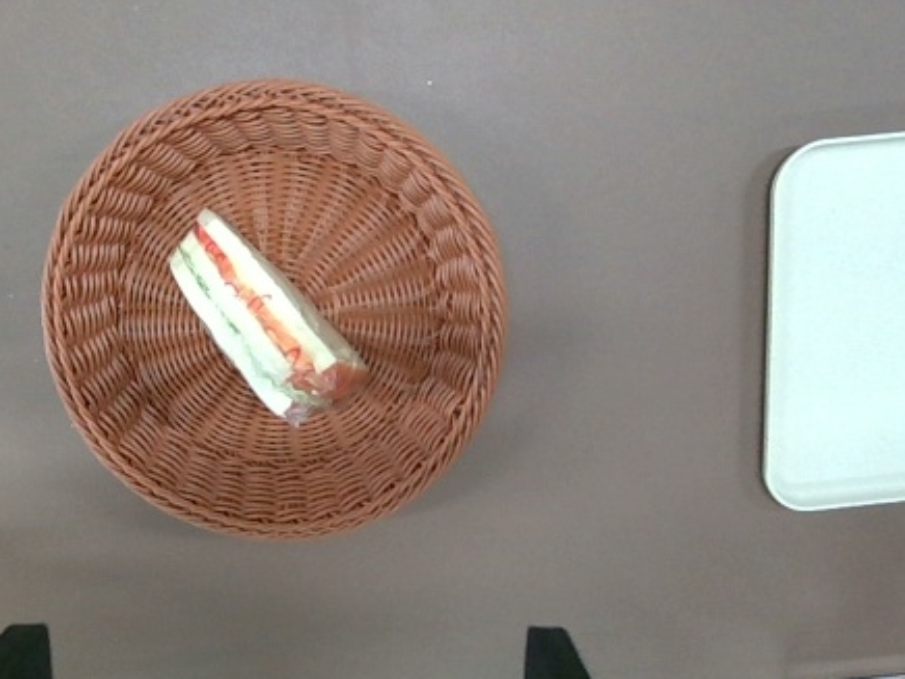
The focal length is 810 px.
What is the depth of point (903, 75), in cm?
53.1
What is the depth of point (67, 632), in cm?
61.9
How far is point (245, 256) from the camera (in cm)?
48.2
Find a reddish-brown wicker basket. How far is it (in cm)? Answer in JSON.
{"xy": [318, 177], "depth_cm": 52.7}
